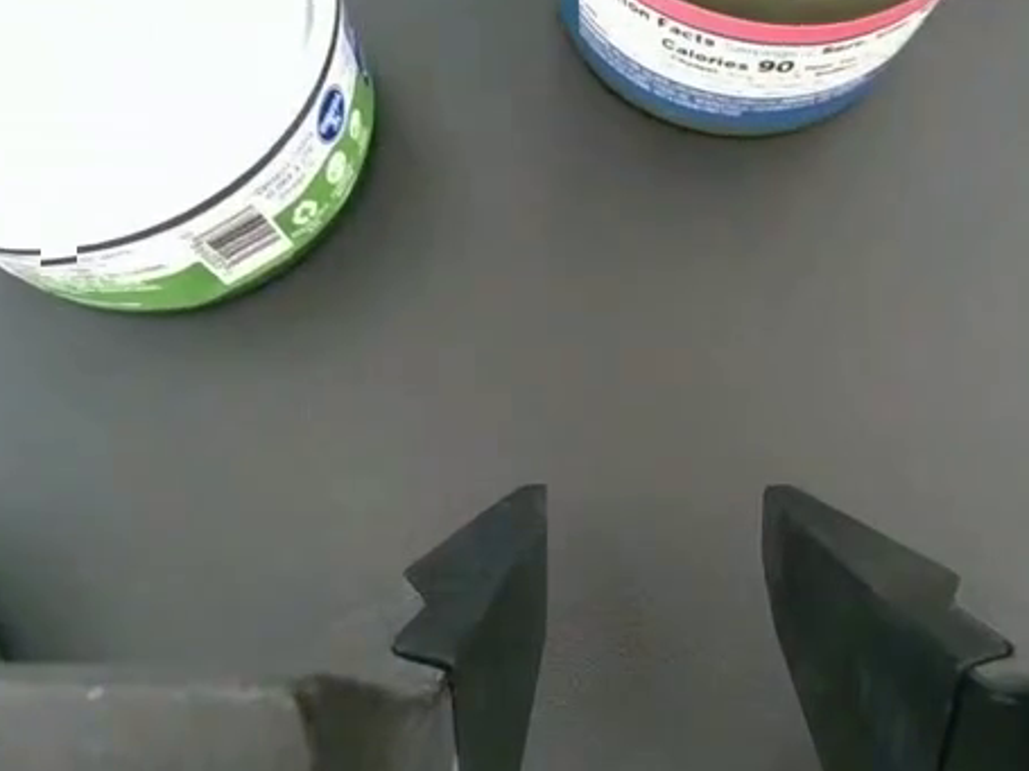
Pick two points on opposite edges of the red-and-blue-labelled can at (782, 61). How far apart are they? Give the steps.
Actual span ≈ 6.0 cm
Opposite edges: (586, 61), (889, 61)
Span in pixels = 889 - 586 = 303 px
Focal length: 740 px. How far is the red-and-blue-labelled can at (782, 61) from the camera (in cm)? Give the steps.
Depth = focal length × actual span / span in pixels = 740 × 6.0 / 303 = 14.7 cm
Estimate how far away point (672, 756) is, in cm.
12.9
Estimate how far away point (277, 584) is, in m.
0.134
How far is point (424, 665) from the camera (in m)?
0.058
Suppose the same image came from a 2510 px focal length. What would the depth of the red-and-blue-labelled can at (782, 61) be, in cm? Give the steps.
Depth = focal length × actual span / span in pixels = 2510 × 6.0 / 303 = 49.7 cm
